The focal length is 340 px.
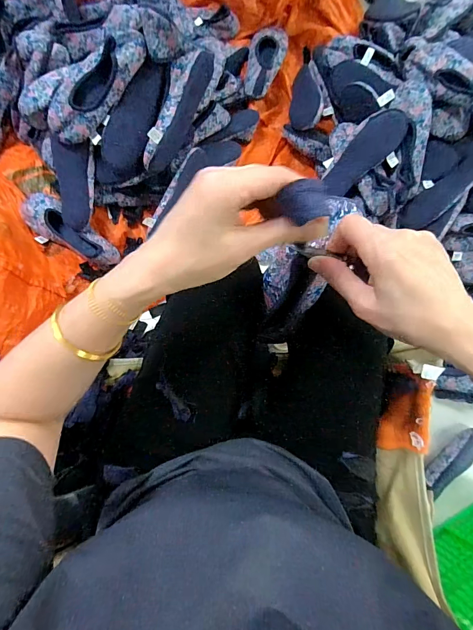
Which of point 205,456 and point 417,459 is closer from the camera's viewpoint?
point 205,456

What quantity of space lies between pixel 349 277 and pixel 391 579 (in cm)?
22.7

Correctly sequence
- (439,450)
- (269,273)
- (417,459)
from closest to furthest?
(269,273)
(417,459)
(439,450)

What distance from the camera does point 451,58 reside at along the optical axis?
77.5cm

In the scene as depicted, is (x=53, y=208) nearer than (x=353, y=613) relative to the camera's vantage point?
No

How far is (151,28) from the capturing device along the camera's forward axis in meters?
0.630

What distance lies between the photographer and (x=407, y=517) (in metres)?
0.469

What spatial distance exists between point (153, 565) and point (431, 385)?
0.417 m

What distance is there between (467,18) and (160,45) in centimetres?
95.1

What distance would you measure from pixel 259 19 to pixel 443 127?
63.2 cm

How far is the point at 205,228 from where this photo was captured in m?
0.207

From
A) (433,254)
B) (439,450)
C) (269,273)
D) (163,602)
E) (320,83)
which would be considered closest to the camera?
(163,602)

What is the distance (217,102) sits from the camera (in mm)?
859

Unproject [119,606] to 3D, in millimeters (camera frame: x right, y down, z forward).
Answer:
(-67, 168, 194)

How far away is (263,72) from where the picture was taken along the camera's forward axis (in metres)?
0.894

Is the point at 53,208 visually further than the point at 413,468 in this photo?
Yes

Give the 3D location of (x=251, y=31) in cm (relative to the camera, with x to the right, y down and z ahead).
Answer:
(4.6, -85.9, 102.4)

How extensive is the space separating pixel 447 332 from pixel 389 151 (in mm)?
766

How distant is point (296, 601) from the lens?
0.219 meters

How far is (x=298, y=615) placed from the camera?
211 mm

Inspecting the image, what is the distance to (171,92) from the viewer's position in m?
0.705

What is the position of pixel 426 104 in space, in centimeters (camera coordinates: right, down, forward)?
(44.5, -49.5, 79.3)

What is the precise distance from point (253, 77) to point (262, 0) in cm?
29.0
